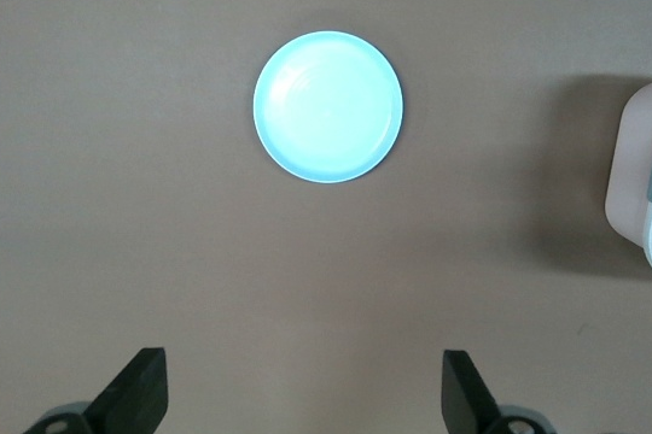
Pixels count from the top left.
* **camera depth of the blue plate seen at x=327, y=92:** 0.585 metres.
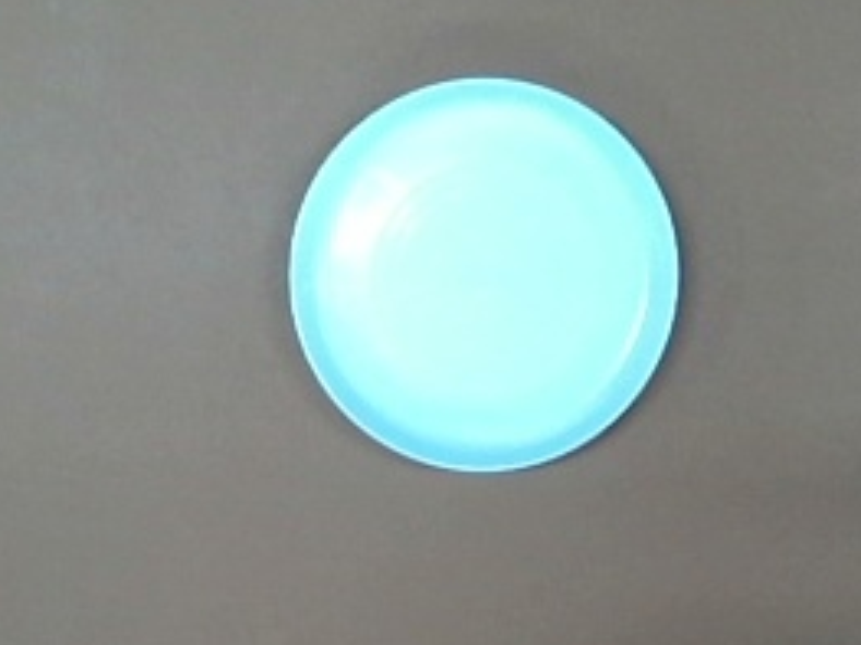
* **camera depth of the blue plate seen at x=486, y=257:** 0.612 metres.
